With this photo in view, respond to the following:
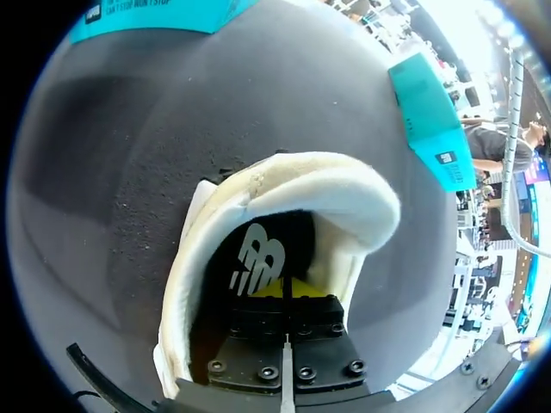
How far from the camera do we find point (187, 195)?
126 millimetres

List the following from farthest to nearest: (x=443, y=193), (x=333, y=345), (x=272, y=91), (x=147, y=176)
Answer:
(x=443, y=193) → (x=272, y=91) → (x=147, y=176) → (x=333, y=345)

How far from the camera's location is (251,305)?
81 mm

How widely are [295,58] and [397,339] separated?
1.791 ft

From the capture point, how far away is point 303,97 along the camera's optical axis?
0.619ft

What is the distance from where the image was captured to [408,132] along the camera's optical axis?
1.022 ft

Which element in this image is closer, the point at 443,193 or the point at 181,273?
the point at 181,273

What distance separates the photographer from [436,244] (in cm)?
37.1

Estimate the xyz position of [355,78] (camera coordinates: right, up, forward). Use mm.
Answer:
(127, 249, 255)

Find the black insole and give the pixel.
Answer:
(259, 255)

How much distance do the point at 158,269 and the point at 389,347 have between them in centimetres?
40.7

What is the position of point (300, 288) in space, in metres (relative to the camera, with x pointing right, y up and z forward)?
(0.007, -0.046, 0.101)

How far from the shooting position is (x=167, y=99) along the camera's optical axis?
0.12 meters

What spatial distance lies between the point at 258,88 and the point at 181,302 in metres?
0.20

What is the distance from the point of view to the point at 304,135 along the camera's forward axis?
0.18 meters

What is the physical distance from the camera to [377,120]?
0.26 m

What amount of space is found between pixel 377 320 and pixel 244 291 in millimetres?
244

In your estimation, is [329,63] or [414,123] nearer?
[329,63]
